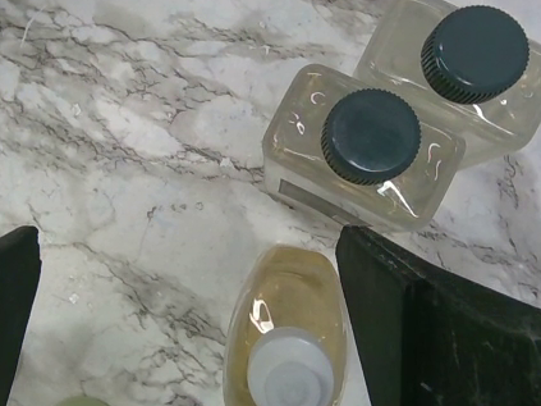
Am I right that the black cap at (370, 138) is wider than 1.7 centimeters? yes
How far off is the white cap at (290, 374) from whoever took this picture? Estimated at 17.0 centimeters.
